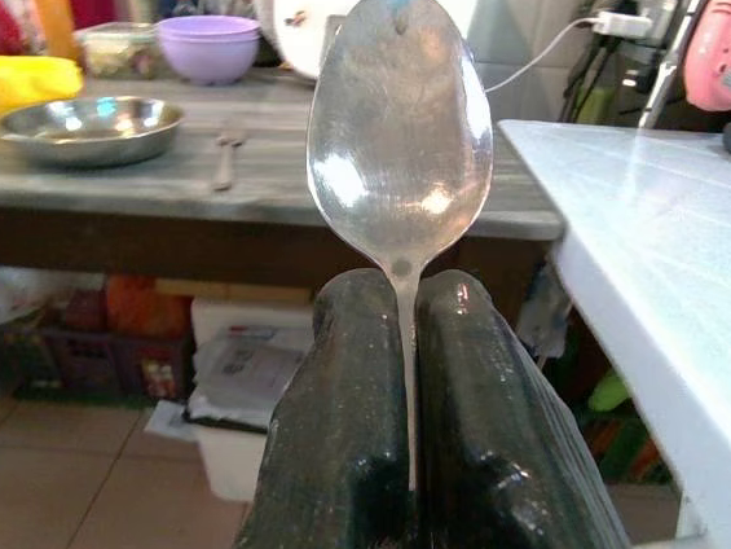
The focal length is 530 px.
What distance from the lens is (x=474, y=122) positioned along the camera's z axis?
115 millimetres

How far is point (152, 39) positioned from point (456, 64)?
752 mm

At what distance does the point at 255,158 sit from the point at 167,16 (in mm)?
578

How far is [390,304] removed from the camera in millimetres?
88

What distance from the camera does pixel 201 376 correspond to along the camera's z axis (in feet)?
2.851

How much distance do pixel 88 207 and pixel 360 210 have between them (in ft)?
1.179

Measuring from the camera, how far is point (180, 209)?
0.398m

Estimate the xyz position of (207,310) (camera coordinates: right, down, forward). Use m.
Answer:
(-0.299, 0.067, 0.984)

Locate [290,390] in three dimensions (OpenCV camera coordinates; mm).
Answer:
(-10, 15, 68)

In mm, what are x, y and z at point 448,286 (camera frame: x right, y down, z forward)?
(15, 2, 94)

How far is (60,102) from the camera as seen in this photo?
0.495m

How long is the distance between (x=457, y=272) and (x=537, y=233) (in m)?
0.320

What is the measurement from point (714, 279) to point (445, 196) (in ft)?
0.948

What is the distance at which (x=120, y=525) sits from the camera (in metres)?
0.902

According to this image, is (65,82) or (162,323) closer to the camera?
(65,82)

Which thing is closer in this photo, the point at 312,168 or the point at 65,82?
the point at 312,168

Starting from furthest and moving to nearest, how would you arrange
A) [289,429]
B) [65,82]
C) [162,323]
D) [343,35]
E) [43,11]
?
[162,323] → [43,11] → [65,82] → [343,35] → [289,429]

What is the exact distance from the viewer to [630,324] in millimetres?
305

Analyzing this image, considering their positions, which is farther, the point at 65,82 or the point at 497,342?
the point at 65,82

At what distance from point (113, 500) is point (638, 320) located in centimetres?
97.1

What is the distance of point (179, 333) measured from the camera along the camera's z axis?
1.062 meters

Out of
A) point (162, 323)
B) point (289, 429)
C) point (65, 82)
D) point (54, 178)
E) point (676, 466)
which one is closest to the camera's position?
point (289, 429)

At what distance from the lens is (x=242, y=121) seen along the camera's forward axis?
1.908 feet
